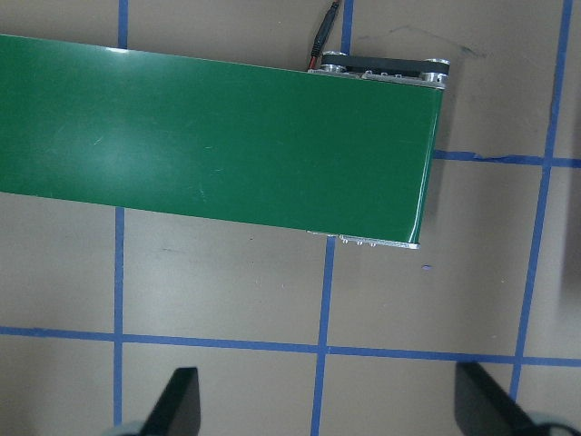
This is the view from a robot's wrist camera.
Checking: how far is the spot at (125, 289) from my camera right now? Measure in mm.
It's about 493 mm away.
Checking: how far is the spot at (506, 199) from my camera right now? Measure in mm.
It's about 479 mm away.
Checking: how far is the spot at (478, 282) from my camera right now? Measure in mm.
It's about 493 mm away.
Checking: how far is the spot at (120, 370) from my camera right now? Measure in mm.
It's about 508 mm away.
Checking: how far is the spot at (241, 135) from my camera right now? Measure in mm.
It's about 405 mm away.
